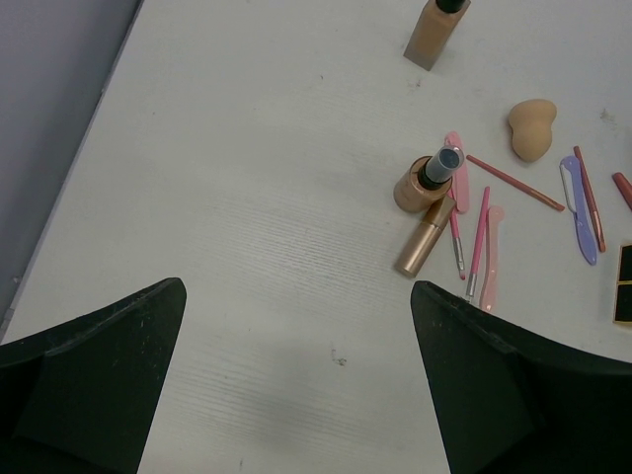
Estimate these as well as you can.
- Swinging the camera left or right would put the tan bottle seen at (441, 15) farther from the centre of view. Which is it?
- Left.
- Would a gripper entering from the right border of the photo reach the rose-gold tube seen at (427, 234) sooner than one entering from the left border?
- Yes.
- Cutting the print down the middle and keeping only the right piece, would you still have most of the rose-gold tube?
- Yes.
